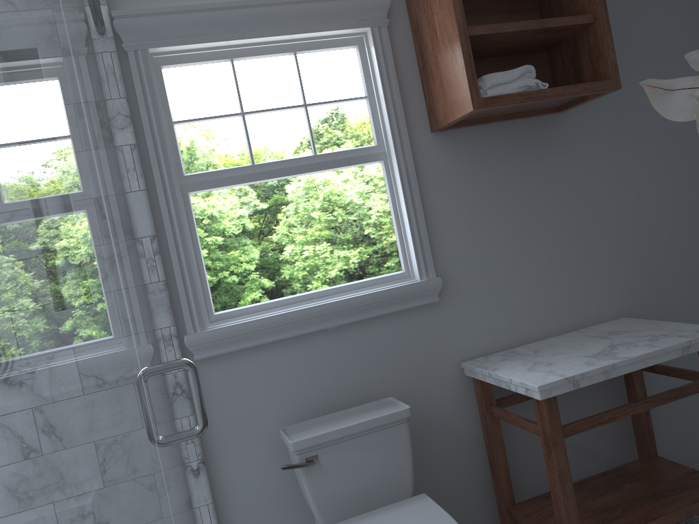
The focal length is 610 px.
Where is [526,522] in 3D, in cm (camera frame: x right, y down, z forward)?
(67, 99, 230)

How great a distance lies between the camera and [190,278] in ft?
7.10

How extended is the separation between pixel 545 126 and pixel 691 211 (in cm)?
86

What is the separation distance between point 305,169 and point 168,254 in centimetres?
61

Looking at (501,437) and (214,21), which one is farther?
(501,437)

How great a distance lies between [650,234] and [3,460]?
2.71 m

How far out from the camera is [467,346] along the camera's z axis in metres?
2.50

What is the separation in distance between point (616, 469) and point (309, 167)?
1.81m

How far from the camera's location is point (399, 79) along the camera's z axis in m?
2.43

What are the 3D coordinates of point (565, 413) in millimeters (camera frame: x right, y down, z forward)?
(939, 660, 2630)

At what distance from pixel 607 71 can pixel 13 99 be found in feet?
6.88

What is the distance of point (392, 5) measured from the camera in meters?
2.43

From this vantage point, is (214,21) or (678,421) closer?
(214,21)

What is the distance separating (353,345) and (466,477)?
0.74 m

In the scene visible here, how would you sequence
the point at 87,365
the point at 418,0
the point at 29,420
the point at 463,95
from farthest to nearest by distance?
the point at 418,0 → the point at 463,95 → the point at 29,420 → the point at 87,365

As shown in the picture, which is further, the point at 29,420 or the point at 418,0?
the point at 418,0

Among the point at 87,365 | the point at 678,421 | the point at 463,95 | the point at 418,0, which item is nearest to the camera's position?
the point at 87,365

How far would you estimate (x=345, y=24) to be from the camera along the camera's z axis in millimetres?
2339

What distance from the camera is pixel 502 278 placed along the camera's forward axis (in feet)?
8.37

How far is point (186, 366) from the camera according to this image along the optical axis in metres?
1.35

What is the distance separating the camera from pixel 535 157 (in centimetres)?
261

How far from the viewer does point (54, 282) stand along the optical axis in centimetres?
172

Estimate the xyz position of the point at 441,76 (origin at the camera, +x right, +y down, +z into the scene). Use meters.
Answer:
(0.35, -0.70, 2.29)
